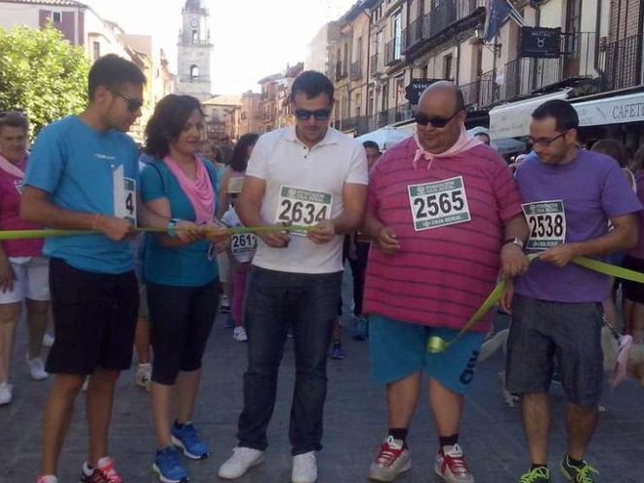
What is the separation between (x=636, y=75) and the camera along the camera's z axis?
17.2 metres

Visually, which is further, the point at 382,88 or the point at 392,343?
the point at 382,88

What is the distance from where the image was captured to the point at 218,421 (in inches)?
215

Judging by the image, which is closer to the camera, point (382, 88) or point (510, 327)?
point (510, 327)

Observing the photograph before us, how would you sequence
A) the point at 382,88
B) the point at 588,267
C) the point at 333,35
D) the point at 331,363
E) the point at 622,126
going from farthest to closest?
the point at 333,35 → the point at 382,88 → the point at 622,126 → the point at 331,363 → the point at 588,267

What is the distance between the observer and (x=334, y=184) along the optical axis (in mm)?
4271

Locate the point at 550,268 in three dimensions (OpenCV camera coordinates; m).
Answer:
(1.13, 0.13, 4.17)

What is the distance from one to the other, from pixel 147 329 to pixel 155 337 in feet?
6.59

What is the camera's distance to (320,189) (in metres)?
4.27

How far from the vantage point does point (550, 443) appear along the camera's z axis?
16.8 ft

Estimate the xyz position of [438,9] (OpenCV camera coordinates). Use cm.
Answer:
(463, -922, 3350)

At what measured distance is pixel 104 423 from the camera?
4.12m

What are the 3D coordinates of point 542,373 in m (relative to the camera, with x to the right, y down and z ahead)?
(1.11, 0.66, 4.26)

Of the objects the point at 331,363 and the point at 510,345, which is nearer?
the point at 510,345

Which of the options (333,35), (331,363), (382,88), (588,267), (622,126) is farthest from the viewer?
(333,35)

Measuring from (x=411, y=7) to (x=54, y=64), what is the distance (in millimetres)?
17329

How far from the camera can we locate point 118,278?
390 centimetres

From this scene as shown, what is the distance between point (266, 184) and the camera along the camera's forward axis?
436 centimetres

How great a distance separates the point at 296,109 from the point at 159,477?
2.02 metres

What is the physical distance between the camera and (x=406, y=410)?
14.8 feet

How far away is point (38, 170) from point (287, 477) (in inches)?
80.6

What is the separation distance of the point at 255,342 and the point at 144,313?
172 centimetres

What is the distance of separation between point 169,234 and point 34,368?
2.84m
